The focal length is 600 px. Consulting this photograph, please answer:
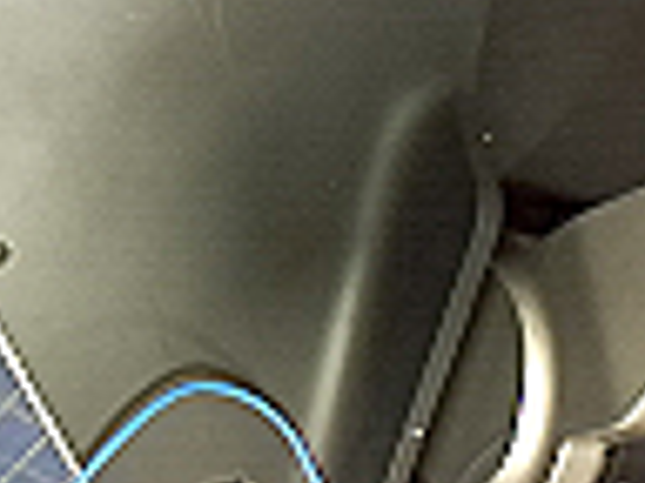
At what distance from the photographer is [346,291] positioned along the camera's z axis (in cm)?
26.5

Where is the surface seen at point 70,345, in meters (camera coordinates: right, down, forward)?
(-0.102, 0.042, 0.239)

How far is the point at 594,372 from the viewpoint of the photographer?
0.193 m

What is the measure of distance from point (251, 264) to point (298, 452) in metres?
0.091

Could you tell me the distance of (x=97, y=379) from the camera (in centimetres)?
24.4

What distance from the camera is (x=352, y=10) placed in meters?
0.249

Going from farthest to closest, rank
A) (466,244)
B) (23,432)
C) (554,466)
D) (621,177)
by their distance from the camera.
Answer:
(23,432), (621,177), (466,244), (554,466)

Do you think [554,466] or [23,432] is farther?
[23,432]

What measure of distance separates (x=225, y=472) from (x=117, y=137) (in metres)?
0.154

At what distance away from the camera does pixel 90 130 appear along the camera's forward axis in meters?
0.228

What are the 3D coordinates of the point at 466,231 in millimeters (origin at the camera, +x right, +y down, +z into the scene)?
(56, -4, 235)

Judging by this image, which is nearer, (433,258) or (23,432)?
(433,258)

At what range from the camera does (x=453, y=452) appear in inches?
9.81

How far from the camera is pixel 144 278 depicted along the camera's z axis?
24.3 centimetres

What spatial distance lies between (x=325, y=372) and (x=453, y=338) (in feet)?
0.203

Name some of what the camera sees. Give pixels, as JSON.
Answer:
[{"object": "blue cable", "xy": [204, 392]}]

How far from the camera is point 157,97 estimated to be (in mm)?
233

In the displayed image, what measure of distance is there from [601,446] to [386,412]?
0.090m
